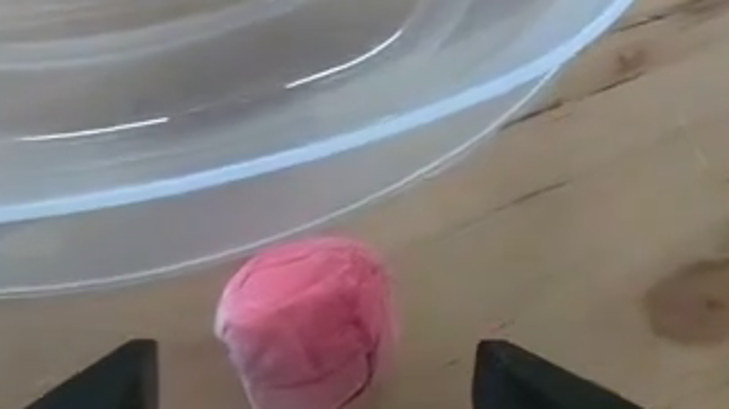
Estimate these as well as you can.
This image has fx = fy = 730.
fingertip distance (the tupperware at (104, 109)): 6 centimeters
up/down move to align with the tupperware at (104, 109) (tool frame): up 4 centimeters
